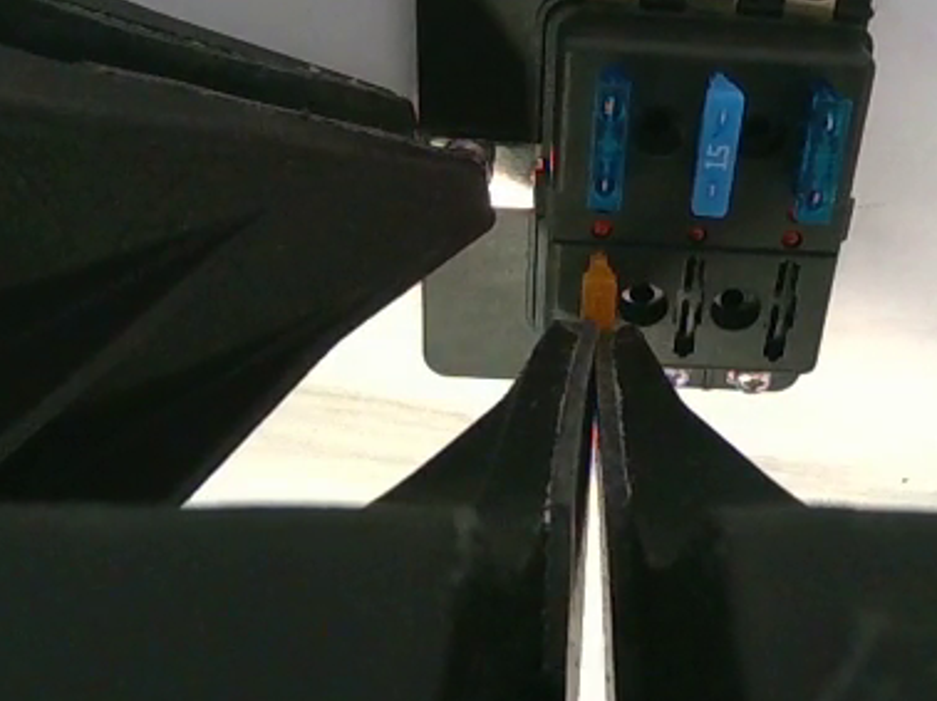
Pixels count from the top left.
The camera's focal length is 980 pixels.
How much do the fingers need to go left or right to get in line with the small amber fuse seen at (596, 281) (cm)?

right 0.3 cm

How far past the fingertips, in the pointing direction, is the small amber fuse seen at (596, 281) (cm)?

0.8 cm

